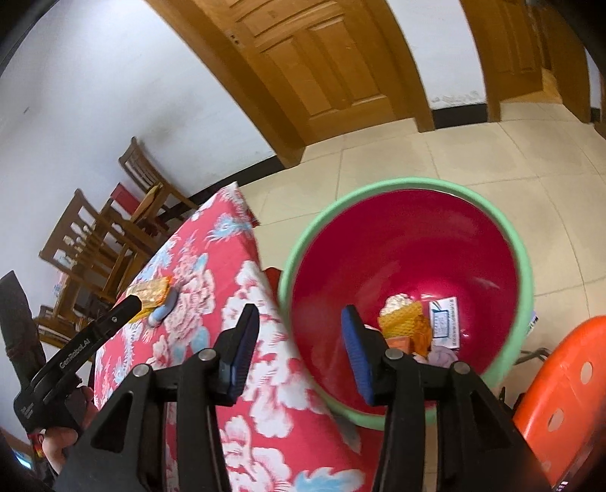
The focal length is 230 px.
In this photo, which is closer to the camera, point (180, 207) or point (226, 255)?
point (226, 255)

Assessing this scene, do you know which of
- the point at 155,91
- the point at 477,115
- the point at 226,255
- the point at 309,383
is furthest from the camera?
the point at 155,91

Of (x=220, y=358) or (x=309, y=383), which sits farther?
(x=309, y=383)

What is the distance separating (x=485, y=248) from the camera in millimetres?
186

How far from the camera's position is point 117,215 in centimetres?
111.1

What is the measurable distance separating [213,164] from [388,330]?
5.496 ft

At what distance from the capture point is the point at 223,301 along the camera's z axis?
0.799 feet

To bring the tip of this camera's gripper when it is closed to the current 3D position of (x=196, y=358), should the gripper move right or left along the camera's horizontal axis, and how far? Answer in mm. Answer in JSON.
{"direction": "left", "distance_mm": 39}

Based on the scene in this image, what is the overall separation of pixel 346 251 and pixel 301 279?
0.240 ft

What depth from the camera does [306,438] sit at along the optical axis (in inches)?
4.83

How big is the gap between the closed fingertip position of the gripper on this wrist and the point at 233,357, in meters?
0.059

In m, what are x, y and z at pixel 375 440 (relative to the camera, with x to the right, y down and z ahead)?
(0.069, 0.177, 0.155)

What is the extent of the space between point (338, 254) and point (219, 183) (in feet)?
5.591

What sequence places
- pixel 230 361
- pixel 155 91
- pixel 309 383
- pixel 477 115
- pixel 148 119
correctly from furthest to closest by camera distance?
pixel 148 119 > pixel 155 91 > pixel 477 115 > pixel 309 383 > pixel 230 361

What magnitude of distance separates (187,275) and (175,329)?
8.7cm

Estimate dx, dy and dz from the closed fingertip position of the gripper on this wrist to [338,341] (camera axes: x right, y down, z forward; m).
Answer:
(0.050, 0.088, 0.170)

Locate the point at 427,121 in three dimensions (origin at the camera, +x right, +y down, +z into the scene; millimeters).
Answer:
(674, -692, 974)

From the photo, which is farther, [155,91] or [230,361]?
[155,91]

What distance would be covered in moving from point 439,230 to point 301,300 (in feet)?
0.621

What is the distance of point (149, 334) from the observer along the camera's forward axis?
0.295 meters

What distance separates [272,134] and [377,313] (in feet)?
4.144

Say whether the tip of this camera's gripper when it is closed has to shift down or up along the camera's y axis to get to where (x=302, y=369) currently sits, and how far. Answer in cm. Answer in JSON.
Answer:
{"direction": "down", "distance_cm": 5.3}

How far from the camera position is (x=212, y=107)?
1.172m

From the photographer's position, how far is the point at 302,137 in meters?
1.489

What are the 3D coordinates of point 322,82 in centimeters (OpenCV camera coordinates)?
(12.5, -100.5, 112.1)

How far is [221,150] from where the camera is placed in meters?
1.473

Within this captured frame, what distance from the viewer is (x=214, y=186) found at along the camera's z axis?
1.781 m
